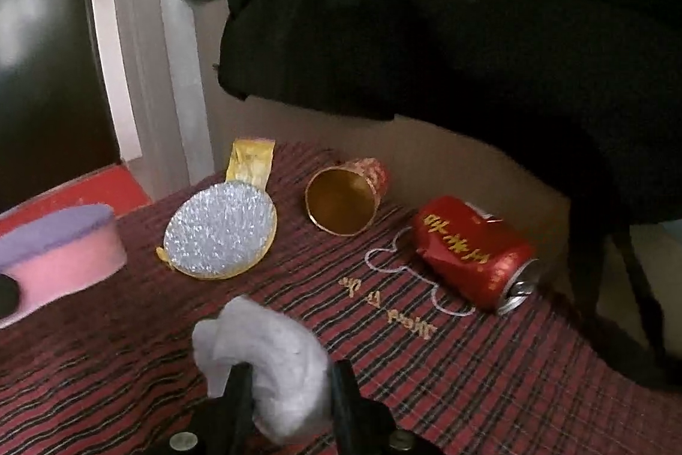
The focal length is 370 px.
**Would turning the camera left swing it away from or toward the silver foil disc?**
toward

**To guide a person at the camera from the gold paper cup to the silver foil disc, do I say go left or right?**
left

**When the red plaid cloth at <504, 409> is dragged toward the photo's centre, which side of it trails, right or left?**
right

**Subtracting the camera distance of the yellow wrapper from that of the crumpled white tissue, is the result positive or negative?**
negative

